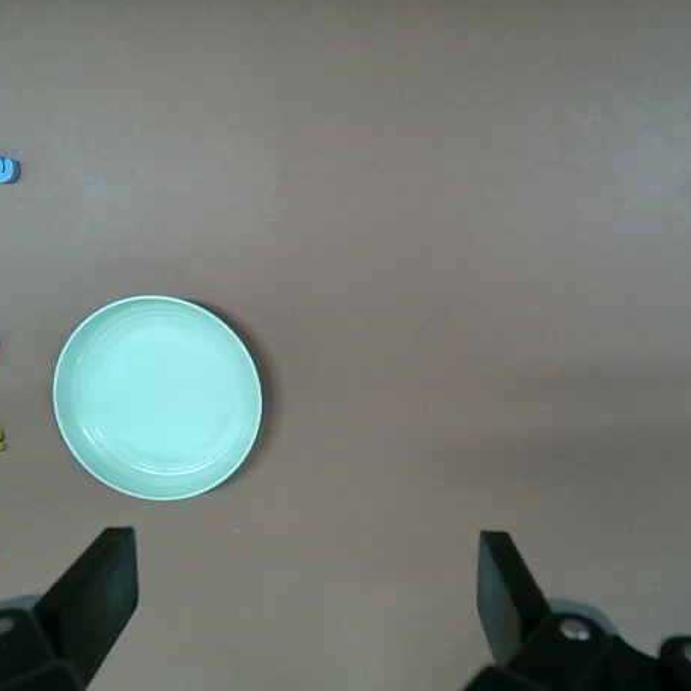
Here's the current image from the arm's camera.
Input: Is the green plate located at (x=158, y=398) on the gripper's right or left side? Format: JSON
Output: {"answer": "left"}
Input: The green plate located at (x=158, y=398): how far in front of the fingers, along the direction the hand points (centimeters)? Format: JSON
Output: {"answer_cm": 40.5}
